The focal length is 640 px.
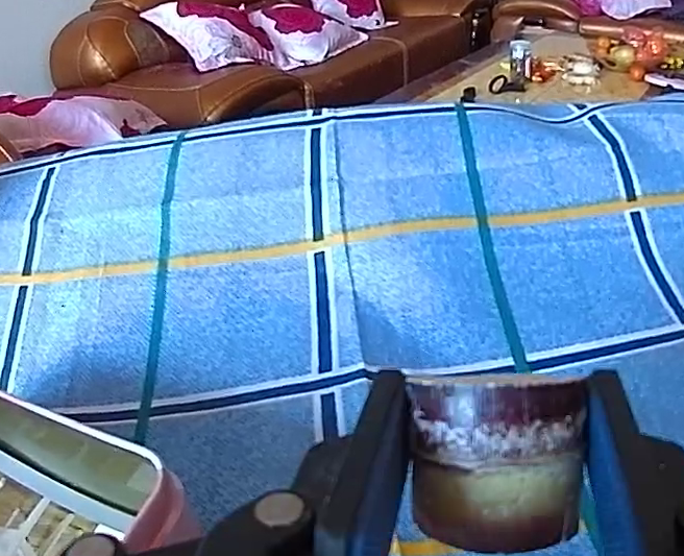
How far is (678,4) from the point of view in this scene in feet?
8.844

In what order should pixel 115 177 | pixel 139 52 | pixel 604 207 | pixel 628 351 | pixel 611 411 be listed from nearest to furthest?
pixel 611 411, pixel 628 351, pixel 604 207, pixel 115 177, pixel 139 52

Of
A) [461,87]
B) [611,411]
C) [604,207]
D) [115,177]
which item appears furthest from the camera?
[461,87]

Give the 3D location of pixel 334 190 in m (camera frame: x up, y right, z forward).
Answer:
(0.042, -0.004, 0.308)

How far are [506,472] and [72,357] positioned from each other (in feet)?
0.761

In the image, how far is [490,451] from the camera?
100 mm

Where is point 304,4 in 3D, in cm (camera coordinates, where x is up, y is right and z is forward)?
(122.6, -21.2, 272.8)

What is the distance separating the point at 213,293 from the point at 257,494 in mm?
110

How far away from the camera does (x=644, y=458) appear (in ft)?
0.279

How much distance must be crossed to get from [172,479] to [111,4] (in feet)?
8.114

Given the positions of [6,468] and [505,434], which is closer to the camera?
[505,434]

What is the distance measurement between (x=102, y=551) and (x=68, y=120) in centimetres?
134.6

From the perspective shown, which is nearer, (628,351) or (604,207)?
(628,351)

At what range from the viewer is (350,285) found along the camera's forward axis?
0.936 feet

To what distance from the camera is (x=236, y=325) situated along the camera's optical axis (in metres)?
0.278

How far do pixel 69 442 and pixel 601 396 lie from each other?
0.525ft

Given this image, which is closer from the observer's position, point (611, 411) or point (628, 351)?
point (611, 411)

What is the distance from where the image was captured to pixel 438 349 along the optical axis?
256 millimetres

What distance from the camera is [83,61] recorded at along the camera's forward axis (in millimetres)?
2083

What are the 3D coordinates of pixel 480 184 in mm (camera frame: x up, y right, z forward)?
(46, 67, 303)

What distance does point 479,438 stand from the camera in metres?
0.100

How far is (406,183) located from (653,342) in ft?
0.455

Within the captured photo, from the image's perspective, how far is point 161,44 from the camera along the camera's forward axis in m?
2.111
